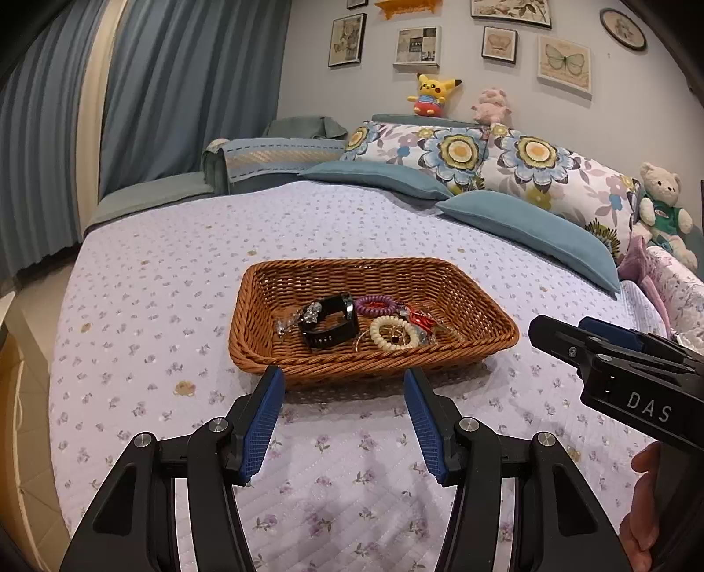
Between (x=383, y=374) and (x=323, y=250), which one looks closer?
(x=383, y=374)

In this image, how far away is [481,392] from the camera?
0.840 feet

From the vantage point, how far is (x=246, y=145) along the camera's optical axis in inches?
39.45

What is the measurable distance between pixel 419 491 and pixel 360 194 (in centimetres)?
88.6

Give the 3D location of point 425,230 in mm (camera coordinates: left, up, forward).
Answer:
(-219, 195, 713)

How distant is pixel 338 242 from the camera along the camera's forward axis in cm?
57.4

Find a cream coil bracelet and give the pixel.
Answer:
(394, 333)

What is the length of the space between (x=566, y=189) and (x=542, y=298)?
530mm

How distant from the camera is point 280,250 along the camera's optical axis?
0.519 m

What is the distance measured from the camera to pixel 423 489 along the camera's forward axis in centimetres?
16.6

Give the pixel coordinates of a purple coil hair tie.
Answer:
(374, 305)

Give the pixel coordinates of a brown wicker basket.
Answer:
[484, 303]

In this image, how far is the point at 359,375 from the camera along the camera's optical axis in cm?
25.2

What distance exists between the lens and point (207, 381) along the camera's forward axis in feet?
0.766

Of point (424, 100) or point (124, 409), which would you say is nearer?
point (124, 409)

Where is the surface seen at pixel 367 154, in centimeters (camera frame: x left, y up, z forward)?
(-9.8, 68.8, 114.0)

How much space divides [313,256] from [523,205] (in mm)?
695

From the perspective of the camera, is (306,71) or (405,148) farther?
(306,71)

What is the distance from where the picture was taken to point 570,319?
0.412 metres

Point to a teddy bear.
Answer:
(661, 207)

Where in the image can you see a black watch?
(328, 326)

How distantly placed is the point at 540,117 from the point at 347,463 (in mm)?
1436
